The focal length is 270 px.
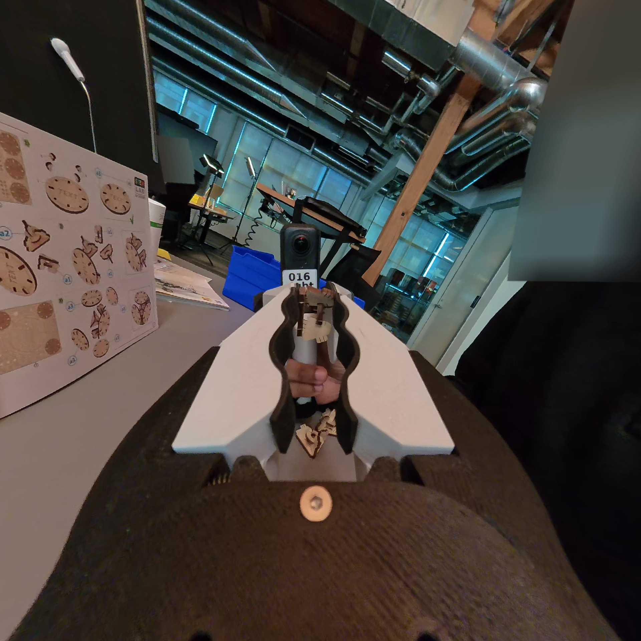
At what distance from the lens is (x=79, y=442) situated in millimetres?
167

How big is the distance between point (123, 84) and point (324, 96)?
467.0cm

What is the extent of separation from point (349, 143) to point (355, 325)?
575.7cm

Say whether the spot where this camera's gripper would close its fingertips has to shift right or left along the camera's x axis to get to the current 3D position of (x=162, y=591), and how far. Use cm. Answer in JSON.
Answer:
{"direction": "left", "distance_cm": 2.4}

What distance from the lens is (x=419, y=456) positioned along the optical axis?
2.46 inches

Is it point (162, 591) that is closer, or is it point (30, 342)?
point (162, 591)

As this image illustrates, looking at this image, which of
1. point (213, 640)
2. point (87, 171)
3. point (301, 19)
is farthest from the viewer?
point (301, 19)

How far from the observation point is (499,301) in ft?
9.416

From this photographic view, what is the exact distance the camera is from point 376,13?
2.042m

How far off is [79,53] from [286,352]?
12.23 inches

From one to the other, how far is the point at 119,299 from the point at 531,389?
0.415m

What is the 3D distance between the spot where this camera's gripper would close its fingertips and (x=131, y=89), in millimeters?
326

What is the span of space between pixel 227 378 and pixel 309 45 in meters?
5.217

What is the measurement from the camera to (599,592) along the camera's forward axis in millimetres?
184

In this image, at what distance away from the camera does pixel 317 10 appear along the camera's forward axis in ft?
10.057

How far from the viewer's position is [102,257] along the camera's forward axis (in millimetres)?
228

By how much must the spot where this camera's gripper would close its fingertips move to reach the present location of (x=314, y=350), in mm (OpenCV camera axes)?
(-6, 43, 109)

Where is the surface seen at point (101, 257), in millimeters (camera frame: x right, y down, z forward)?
(-185, -53, 227)

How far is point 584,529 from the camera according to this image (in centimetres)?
20.0

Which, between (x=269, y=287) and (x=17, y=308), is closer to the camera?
(x=17, y=308)

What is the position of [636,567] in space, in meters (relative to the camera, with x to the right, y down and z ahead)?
(0.200, 0.157, 0.170)

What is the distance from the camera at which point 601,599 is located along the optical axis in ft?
0.598

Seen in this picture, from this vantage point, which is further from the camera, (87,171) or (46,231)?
(87,171)

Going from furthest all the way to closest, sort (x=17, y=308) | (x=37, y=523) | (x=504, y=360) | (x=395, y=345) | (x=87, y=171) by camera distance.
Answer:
1. (x=504, y=360)
2. (x=87, y=171)
3. (x=17, y=308)
4. (x=37, y=523)
5. (x=395, y=345)

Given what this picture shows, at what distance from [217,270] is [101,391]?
138.75 inches

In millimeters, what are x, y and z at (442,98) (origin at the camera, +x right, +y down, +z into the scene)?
(1410, -2574, 3116)

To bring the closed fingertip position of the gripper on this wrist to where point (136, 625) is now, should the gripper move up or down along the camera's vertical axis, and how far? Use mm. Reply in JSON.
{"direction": "down", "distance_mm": 57}
